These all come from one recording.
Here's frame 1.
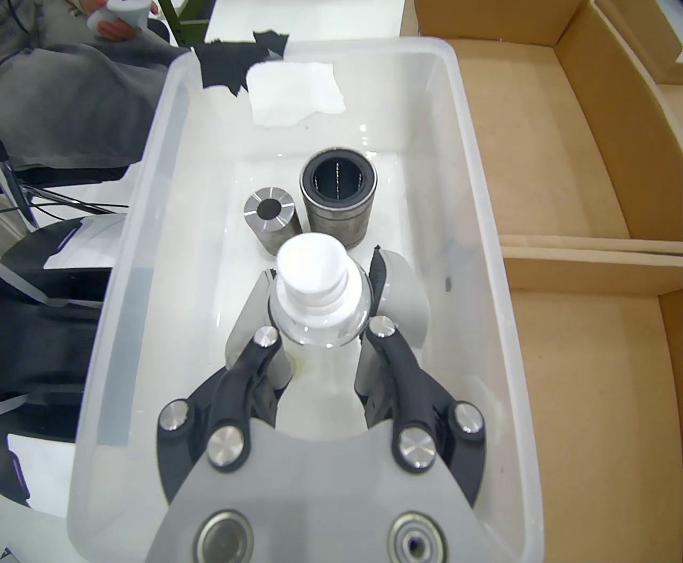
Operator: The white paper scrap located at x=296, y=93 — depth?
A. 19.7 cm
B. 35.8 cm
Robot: A. 19.7 cm
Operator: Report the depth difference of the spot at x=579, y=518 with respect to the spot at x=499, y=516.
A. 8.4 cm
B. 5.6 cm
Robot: B. 5.6 cm
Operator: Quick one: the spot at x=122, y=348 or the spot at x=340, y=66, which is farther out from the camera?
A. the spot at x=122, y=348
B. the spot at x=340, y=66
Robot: B. the spot at x=340, y=66
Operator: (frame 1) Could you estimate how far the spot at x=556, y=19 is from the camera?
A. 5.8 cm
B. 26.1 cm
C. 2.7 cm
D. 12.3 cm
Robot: B. 26.1 cm
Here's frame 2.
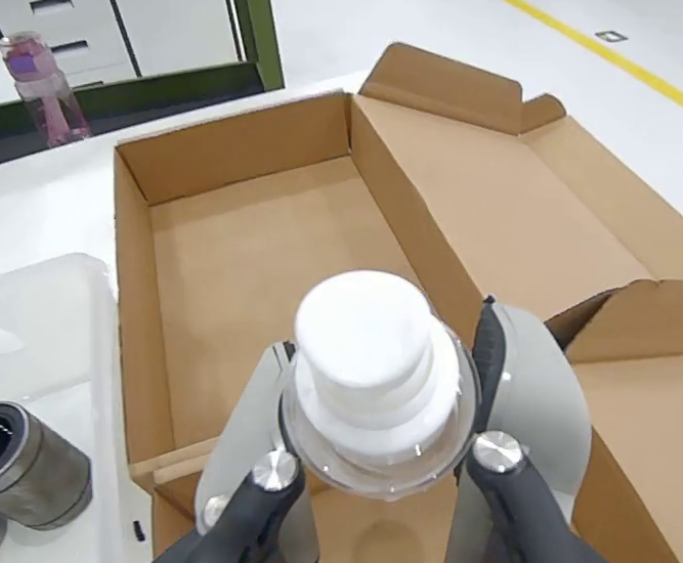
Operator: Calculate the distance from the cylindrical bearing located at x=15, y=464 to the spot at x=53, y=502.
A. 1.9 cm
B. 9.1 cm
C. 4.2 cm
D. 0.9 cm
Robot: C. 4.2 cm
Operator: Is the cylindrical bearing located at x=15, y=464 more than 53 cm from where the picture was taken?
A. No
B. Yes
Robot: A. No
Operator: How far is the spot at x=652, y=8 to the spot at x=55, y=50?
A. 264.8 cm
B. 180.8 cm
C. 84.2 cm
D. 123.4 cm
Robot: A. 264.8 cm
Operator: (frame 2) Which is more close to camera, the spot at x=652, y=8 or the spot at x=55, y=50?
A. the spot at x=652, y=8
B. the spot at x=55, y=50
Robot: B. the spot at x=55, y=50
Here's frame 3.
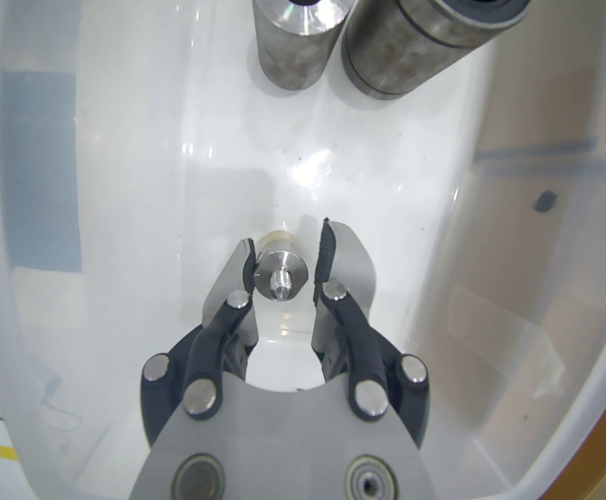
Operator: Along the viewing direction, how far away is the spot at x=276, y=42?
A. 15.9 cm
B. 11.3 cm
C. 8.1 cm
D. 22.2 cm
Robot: C. 8.1 cm
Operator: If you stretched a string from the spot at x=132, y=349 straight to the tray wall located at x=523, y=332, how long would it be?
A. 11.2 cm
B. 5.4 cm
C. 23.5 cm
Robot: C. 23.5 cm
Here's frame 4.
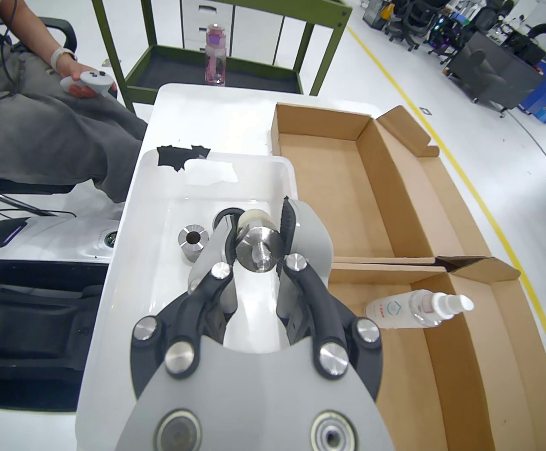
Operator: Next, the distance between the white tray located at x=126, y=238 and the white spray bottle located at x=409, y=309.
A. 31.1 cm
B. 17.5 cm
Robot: A. 31.1 cm
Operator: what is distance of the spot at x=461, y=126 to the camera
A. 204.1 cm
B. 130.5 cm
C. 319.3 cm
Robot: A. 204.1 cm
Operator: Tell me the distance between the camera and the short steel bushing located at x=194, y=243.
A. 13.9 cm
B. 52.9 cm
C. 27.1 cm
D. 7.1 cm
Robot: C. 27.1 cm
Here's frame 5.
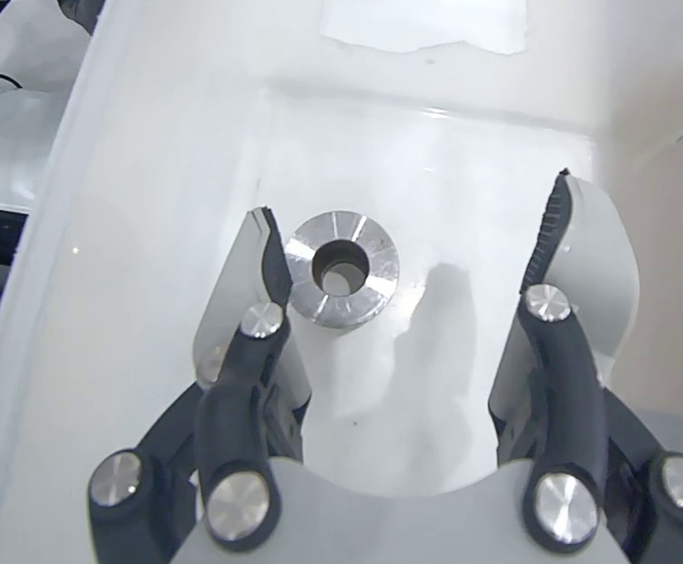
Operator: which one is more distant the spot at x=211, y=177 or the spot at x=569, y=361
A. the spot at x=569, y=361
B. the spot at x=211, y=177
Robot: B. the spot at x=211, y=177
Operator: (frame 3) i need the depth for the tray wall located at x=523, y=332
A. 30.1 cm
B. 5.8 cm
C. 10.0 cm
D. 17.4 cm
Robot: C. 10.0 cm
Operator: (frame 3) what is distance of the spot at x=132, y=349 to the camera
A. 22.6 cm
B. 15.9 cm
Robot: B. 15.9 cm
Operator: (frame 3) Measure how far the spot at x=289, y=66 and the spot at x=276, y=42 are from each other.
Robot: 1.6 cm
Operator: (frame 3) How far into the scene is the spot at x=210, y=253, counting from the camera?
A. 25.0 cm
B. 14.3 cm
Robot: B. 14.3 cm
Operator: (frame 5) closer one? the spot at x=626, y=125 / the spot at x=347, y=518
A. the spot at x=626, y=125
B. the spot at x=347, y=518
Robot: B. the spot at x=347, y=518
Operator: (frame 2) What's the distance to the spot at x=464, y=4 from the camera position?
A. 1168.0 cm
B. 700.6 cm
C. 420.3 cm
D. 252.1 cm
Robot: D. 252.1 cm
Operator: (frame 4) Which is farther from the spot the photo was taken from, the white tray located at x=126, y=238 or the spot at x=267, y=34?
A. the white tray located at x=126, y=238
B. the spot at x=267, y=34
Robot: B. the spot at x=267, y=34
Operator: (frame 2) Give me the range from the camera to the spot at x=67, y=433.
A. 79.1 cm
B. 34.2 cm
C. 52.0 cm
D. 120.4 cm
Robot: B. 34.2 cm
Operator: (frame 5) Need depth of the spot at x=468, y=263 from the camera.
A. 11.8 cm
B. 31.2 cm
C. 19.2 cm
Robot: C. 19.2 cm
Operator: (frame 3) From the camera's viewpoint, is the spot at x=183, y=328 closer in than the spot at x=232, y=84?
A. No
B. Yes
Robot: A. No
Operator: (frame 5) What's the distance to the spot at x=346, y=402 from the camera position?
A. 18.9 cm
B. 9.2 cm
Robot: A. 18.9 cm
